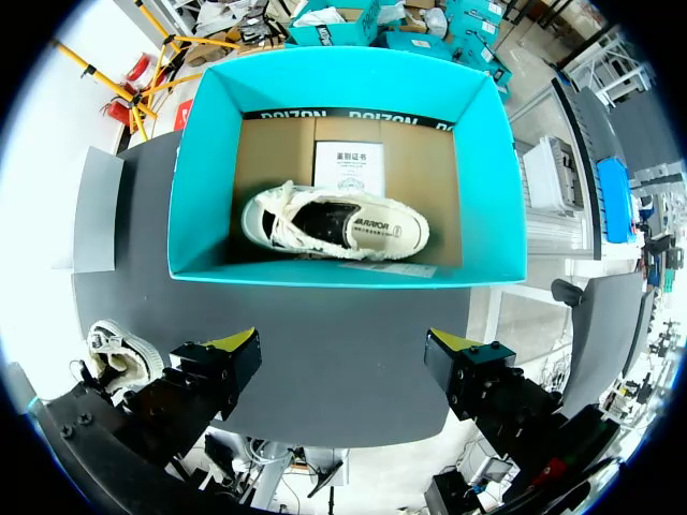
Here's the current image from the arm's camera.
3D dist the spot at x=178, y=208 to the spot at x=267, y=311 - 21.5 cm
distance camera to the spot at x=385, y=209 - 30.2 cm
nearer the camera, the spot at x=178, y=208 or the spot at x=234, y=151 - The spot at x=178, y=208
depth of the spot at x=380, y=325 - 35.1 cm
